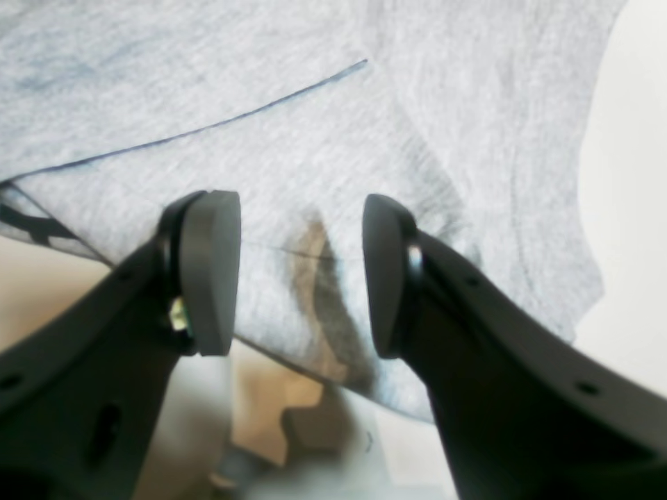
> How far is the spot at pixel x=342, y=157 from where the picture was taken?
0.145 m
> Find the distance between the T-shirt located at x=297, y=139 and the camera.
0.142 m
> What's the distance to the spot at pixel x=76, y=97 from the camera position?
0.116 m
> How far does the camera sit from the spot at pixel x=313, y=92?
0.145 m
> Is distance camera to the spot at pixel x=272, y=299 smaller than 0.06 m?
No
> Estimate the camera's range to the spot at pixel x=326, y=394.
0.139 m
